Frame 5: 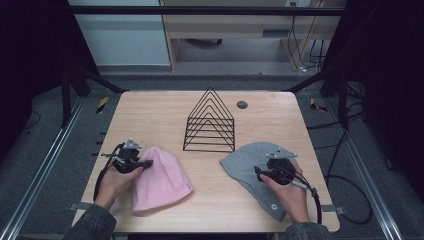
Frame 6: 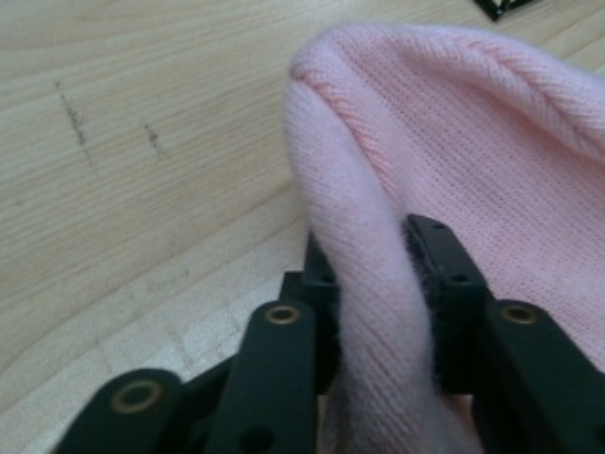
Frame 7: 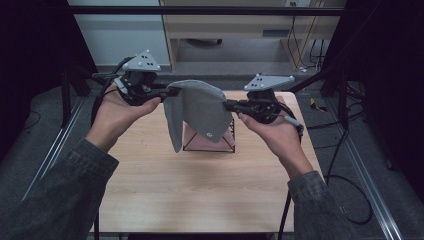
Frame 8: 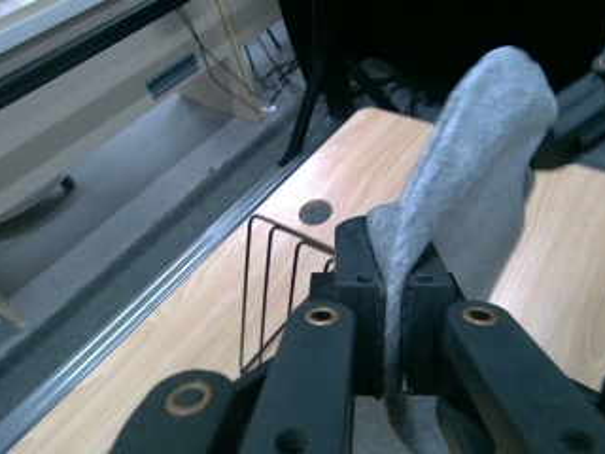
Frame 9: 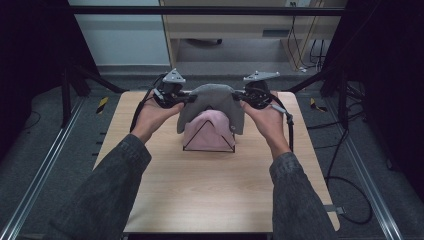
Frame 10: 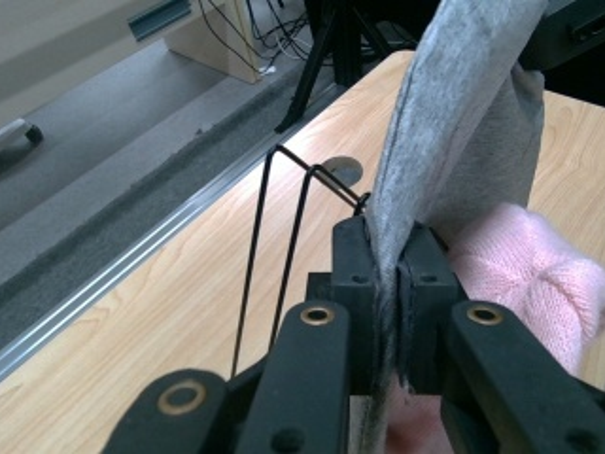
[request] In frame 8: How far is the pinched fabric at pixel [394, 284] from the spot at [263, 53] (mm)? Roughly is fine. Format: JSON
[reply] {"result_mm": 2228}
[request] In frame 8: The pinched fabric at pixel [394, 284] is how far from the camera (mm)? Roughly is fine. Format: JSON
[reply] {"result_mm": 83}
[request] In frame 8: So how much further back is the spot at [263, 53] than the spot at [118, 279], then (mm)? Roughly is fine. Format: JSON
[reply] {"result_mm": 709}
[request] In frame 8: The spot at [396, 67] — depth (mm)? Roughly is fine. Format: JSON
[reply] {"result_mm": 1662}
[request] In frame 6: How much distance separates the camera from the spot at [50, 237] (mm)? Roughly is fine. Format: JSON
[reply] {"result_mm": 132}
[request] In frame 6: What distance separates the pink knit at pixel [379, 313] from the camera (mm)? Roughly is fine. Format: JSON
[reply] {"result_mm": 74}
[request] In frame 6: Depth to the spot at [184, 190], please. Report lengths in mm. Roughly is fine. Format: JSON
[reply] {"result_mm": 138}
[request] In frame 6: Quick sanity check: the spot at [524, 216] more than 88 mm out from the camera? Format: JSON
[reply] {"result": true}
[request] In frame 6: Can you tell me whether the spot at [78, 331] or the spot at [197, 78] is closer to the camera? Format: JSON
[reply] {"result": "spot at [78, 331]"}
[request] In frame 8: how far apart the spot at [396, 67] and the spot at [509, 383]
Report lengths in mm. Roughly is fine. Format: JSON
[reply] {"result_mm": 1784}
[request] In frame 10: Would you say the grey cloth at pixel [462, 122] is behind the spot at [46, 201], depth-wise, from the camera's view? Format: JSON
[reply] {"result": false}
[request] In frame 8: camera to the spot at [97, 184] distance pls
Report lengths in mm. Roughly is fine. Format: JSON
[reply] {"result_mm": 1766}
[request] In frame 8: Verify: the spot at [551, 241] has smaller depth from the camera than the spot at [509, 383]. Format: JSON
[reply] {"result": false}
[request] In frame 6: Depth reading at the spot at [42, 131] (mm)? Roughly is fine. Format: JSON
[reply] {"result_mm": 146}
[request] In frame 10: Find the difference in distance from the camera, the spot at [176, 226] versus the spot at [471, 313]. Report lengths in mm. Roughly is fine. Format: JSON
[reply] {"result_mm": 1150}
